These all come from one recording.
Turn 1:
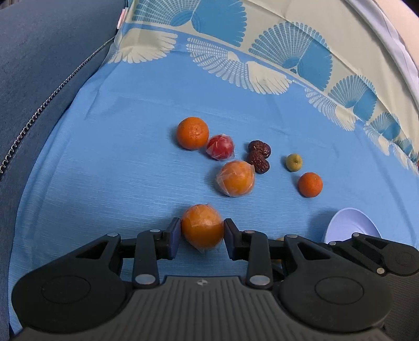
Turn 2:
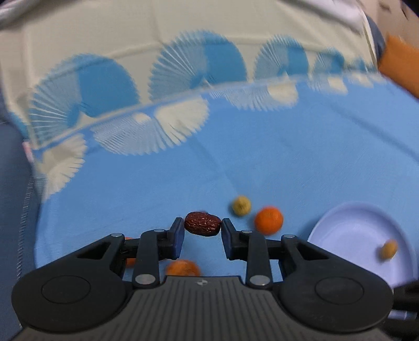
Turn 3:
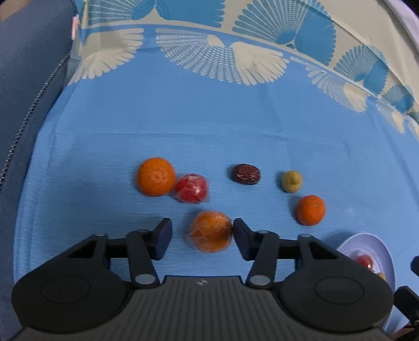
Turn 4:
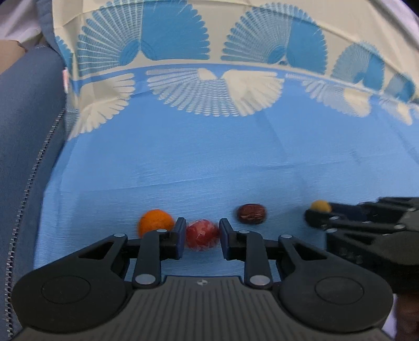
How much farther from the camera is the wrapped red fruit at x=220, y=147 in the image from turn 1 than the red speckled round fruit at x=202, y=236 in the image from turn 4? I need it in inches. 3.3 in
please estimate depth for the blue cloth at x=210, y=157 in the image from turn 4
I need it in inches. about 9.9 in
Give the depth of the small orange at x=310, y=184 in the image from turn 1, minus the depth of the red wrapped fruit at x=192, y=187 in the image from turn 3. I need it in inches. 2.4 in
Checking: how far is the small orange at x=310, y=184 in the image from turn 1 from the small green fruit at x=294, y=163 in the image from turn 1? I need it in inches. about 1.7 in
